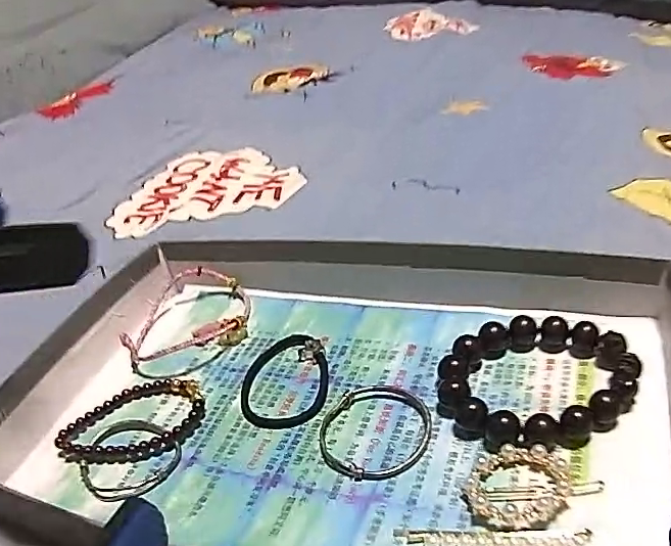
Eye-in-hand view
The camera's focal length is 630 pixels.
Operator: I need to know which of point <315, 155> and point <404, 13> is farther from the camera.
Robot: point <404, 13>
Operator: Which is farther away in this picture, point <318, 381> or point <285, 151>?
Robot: point <285, 151>
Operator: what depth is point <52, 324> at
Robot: approximately 36.9 centimeters
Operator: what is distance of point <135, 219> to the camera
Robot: approximately 48.4 centimeters
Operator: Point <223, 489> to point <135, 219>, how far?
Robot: approximately 29.8 centimeters
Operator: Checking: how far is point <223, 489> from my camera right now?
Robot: approximately 24.0 centimeters
